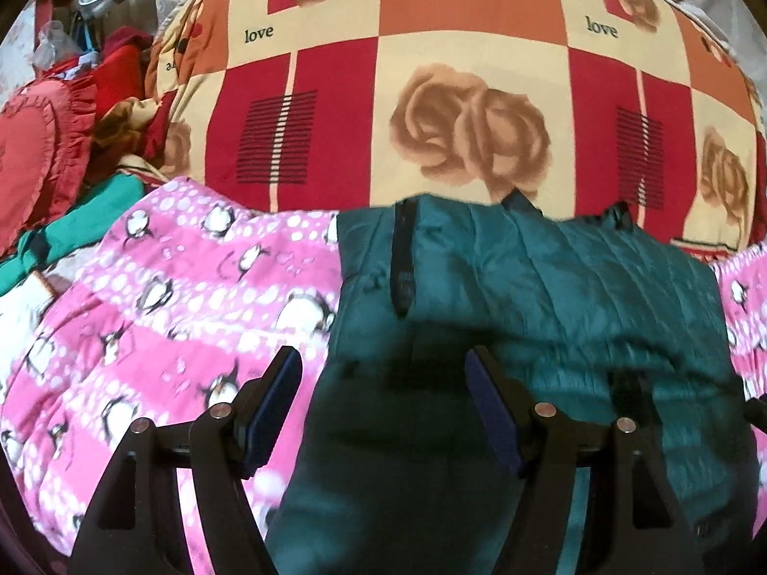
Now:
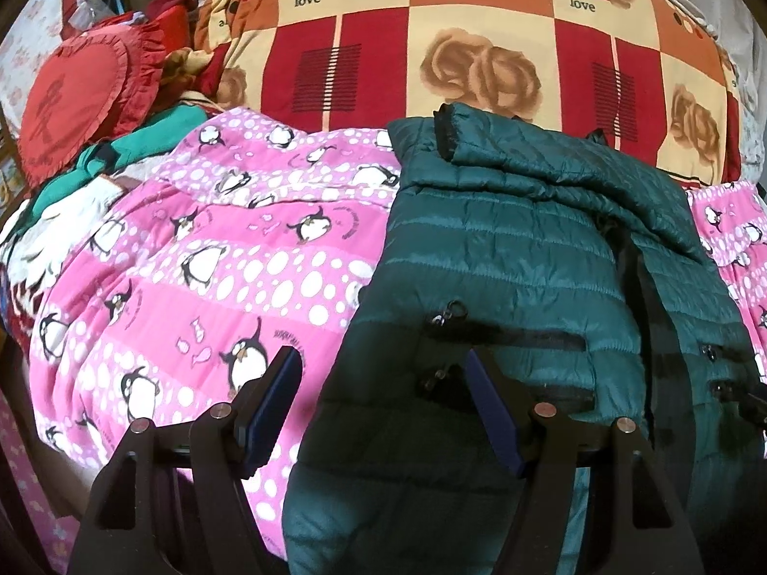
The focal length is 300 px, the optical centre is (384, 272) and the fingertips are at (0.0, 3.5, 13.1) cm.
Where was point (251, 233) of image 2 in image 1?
[164, 384]
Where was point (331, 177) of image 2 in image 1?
[252, 313]
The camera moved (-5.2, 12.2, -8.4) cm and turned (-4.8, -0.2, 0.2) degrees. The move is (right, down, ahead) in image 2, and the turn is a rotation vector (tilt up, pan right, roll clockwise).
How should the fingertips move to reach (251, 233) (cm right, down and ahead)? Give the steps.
Match in image 1: (164, 384)
Lens distortion: too large to triangulate
Depth ≈ 28.1 cm
Right of the camera ≈ -13.6 cm
Down from the camera ≈ -4.0 cm
From the fingertips = (right, down, depth) - fingertips = (-13.6, -4.0, 28.1) - (0.0, 3.5, 13.1) = (-13.6, -7.5, 15.0) cm
Would closing now pinch that exact spot? no
